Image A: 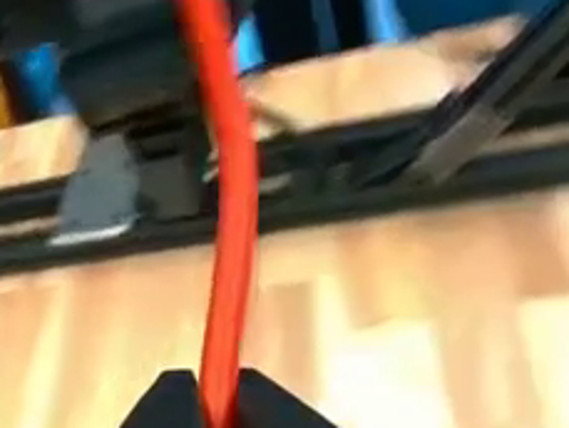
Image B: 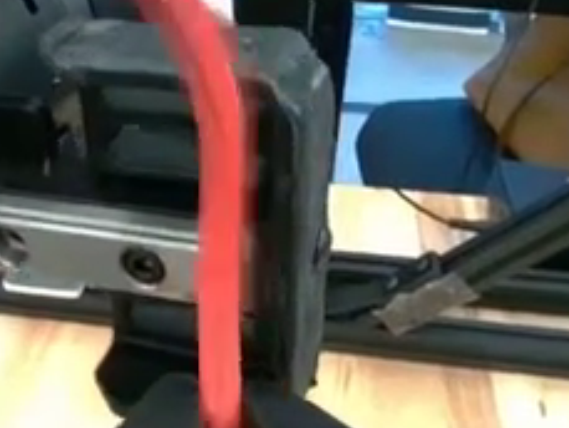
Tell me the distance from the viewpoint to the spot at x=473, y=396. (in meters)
0.460
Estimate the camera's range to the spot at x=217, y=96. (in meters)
0.087
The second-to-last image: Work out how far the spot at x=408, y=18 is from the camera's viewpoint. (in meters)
1.298
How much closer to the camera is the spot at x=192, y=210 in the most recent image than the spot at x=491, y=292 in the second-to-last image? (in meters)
0.327
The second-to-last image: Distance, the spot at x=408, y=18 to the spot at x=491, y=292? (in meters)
0.930
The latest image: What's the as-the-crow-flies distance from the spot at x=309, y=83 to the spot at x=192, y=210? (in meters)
0.025
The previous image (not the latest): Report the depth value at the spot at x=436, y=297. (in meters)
0.435
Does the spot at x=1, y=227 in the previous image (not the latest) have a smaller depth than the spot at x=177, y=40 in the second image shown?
no
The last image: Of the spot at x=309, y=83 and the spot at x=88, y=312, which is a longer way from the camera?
spot at x=88, y=312
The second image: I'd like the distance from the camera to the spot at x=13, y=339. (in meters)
0.459
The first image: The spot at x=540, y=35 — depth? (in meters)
0.426
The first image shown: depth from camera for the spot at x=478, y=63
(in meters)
0.575
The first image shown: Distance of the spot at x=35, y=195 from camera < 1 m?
yes
